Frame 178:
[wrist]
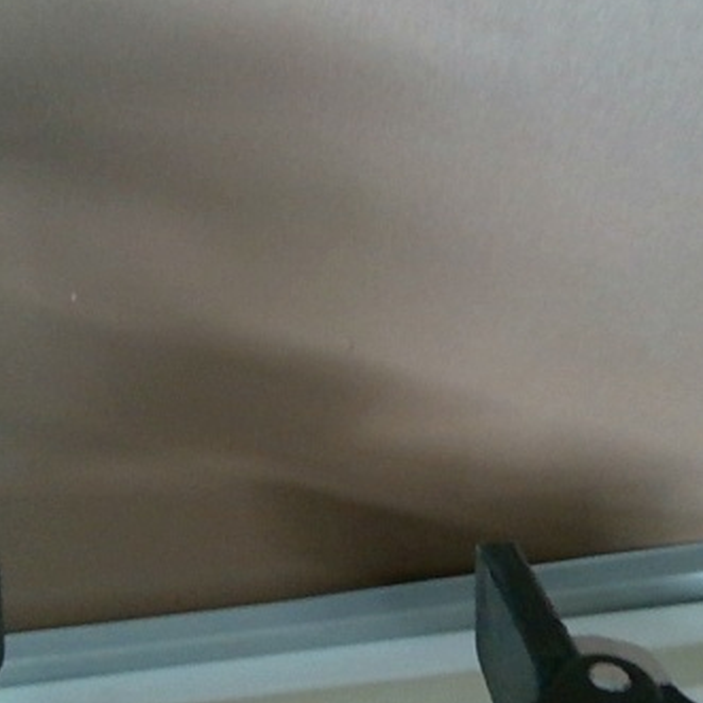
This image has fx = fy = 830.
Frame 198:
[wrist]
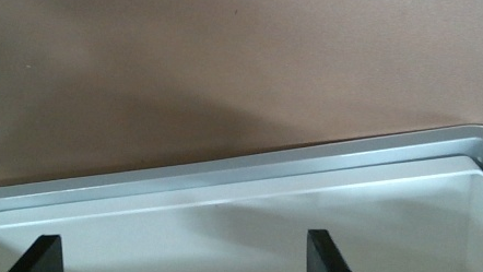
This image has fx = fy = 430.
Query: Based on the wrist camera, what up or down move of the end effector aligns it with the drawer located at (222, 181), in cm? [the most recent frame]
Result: Moving 1.3 centimeters up aligns it.
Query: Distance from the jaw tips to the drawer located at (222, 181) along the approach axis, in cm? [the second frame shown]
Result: The drawer located at (222, 181): 3.5 centimeters.
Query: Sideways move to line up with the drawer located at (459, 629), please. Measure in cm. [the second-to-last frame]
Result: Best guess: 5.0 centimeters to the right.
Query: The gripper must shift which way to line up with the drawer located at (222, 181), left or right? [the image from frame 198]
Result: The answer is right.
